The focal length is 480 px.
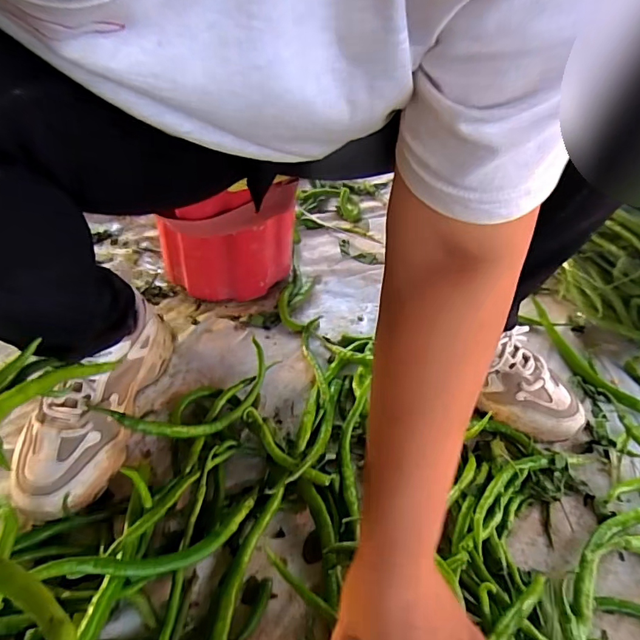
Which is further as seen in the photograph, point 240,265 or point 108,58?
point 240,265

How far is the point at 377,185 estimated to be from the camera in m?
0.938

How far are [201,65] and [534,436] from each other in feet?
1.697

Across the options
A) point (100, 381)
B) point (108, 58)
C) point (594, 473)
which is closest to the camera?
point (108, 58)

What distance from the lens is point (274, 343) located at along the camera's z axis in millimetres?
643

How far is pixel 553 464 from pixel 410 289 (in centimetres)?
32.0

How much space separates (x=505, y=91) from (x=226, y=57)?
0.420 ft

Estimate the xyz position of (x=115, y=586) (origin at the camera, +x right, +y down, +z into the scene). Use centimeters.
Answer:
(-16.7, 21.7, 39.0)

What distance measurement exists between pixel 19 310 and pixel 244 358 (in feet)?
1.006

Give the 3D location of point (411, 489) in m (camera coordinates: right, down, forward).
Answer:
(0.063, 0.116, 0.328)

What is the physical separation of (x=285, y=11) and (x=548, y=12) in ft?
0.353

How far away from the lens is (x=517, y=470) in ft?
1.630

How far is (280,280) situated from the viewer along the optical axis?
72.8 centimetres

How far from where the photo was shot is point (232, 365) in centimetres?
60.3

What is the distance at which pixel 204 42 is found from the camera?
205 mm

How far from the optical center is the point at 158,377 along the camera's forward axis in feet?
1.889

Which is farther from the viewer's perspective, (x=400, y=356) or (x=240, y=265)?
(x=240, y=265)

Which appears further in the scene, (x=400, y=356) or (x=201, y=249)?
(x=201, y=249)

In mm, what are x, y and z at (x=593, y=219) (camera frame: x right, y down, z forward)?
(247, -91, 433)

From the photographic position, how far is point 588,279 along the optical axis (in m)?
0.681

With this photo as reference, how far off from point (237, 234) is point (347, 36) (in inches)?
16.33

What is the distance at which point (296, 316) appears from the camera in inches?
26.53

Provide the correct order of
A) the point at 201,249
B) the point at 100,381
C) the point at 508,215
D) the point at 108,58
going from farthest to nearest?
the point at 201,249 → the point at 100,381 → the point at 508,215 → the point at 108,58
